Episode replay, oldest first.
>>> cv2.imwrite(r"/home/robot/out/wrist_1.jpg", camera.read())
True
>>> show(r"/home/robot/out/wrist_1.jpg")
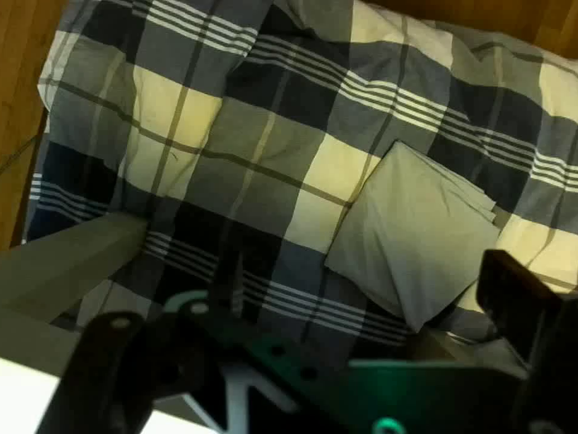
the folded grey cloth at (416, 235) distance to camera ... 0.589 m
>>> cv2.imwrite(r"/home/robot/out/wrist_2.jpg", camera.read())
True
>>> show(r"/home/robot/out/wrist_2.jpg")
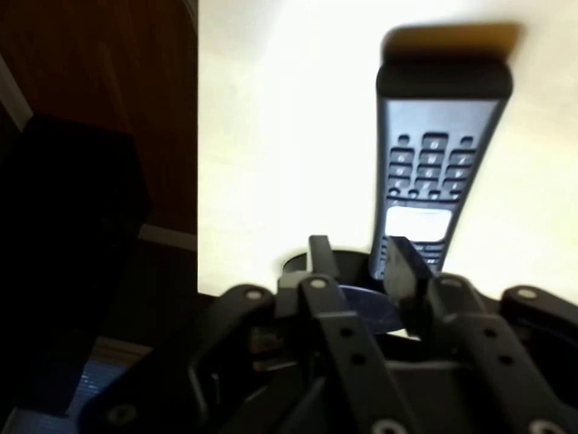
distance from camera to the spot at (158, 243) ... 2.540 m
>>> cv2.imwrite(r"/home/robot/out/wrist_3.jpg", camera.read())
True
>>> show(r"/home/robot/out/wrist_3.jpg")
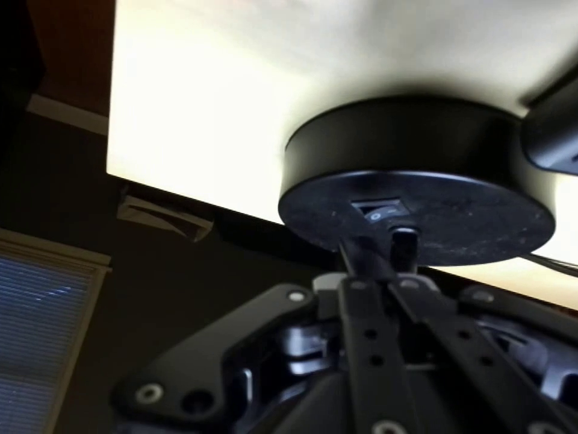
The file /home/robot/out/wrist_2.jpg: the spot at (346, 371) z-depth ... 0.084 m
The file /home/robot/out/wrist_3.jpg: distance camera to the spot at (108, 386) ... 2.095 m
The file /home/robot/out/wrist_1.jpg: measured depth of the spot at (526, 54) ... 0.616 m
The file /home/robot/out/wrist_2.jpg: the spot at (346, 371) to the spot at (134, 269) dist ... 2.570 m
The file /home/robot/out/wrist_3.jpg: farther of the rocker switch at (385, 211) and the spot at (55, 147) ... The spot at (55, 147)
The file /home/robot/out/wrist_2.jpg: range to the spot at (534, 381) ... 0.081 m
